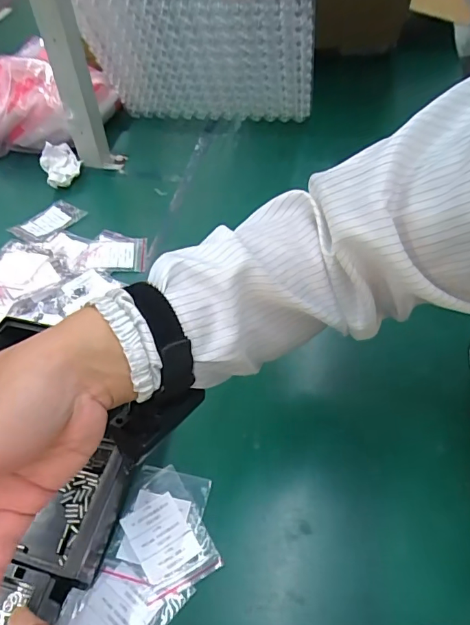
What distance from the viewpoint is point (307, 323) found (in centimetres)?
34.3

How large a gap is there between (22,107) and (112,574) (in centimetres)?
68.1

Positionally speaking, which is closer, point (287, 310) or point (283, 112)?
point (287, 310)

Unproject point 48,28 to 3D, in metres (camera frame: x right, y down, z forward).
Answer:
(-0.259, -0.391, 0.650)

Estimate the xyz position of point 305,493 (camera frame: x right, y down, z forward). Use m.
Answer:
(0.063, 0.163, 0.410)

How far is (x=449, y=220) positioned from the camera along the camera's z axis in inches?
10.97

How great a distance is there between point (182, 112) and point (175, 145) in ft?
0.181

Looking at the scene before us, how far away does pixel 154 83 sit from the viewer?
0.767 meters

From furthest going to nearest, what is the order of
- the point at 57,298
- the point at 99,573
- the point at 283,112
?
the point at 283,112, the point at 57,298, the point at 99,573

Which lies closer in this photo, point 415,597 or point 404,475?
point 415,597

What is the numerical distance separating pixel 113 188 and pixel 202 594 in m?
0.602

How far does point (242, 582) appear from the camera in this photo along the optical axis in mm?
365

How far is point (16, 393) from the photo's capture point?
213mm

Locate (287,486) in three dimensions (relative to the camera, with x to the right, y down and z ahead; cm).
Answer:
(4.8, 15.9, 41.5)

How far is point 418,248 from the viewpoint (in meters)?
0.300

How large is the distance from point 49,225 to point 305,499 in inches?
20.44

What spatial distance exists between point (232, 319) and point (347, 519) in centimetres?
22.7

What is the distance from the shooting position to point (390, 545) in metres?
0.380

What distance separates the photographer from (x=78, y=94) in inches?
27.98

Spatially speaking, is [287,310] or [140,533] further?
[140,533]

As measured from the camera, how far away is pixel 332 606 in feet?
1.163

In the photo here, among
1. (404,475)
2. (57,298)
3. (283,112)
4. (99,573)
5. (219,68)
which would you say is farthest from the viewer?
(283,112)

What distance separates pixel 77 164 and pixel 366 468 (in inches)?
24.67
